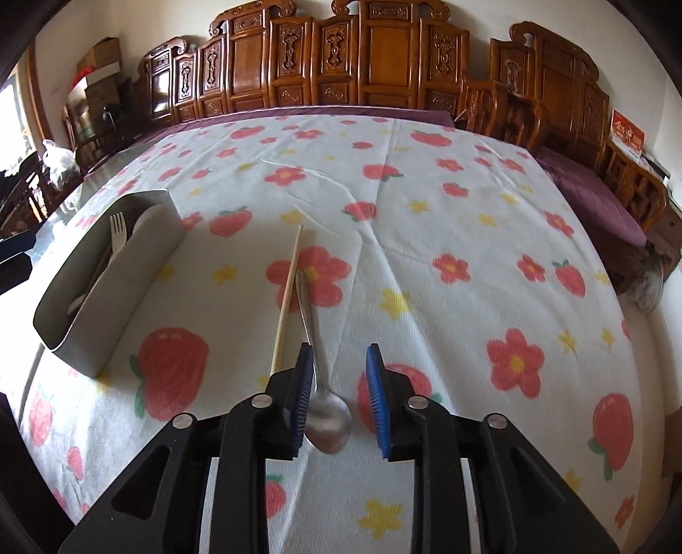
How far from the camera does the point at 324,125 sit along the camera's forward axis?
0.465 m

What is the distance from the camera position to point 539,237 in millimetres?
243

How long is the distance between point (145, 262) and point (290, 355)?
0.174 m

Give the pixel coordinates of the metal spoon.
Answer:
(326, 420)

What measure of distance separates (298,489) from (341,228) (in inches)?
8.69

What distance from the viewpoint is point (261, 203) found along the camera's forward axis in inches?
11.28

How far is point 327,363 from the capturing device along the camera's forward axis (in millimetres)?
169

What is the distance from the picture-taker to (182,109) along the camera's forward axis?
3.673 feet

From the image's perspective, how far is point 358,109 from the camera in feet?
2.953

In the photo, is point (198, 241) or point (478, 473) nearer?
point (478, 473)

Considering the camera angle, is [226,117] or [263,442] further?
[226,117]

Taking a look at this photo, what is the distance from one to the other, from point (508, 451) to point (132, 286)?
0.284 metres

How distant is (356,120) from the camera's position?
0.483m

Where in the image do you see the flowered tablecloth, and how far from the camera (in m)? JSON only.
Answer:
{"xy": [426, 239], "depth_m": 0.239}

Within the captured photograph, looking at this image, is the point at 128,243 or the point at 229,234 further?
the point at 229,234

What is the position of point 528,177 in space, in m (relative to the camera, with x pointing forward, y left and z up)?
(0.341, -0.329, 0.192)

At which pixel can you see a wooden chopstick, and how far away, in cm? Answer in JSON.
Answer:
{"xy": [287, 298], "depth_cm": 19.9}

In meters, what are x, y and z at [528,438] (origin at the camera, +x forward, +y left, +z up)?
(0.122, -0.130, -0.103)

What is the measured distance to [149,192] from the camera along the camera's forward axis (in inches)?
9.50

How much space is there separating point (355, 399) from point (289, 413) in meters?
0.090
